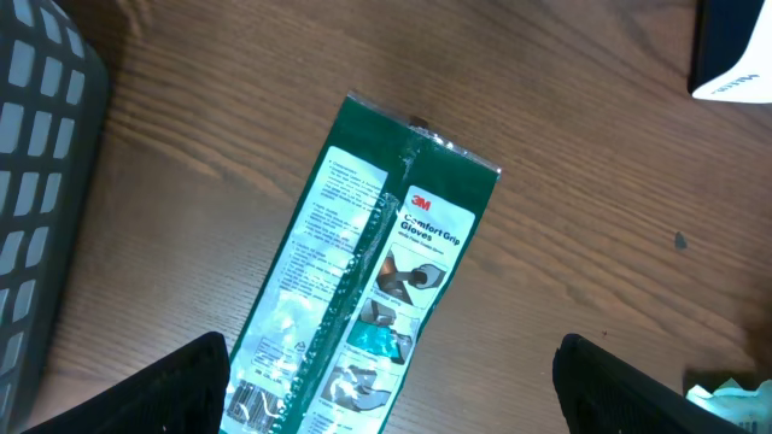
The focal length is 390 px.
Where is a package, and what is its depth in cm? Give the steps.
Pixel: (392, 204)
Opposite edges: (275, 258), (422, 326)
Span in the image = sqrt((422 - 275)^2 + (326 - 258)^2) = 162 px
True span: about 12.7 cm
Distance from the camera = focal length * true span / span in the image = 390 * 12.7 / 162 = 30.6 cm
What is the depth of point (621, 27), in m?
0.327
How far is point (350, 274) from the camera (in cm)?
30.6
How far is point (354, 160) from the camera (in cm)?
30.7
